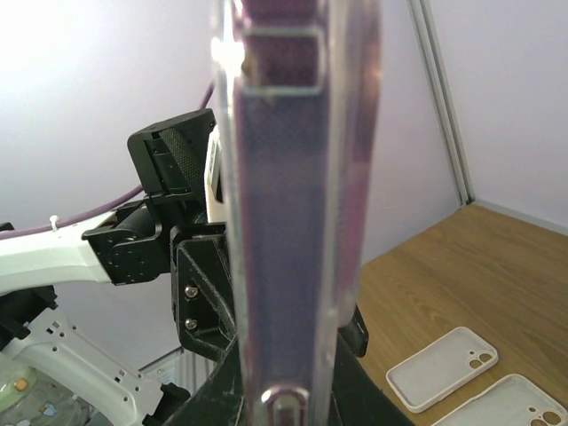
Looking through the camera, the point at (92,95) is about 62.3 cm away.
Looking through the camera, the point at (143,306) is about 77.1 cm away.
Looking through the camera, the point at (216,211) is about 25.5 cm away.
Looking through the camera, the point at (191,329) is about 19.6 cm away.
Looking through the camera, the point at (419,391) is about 48.8 cm away.
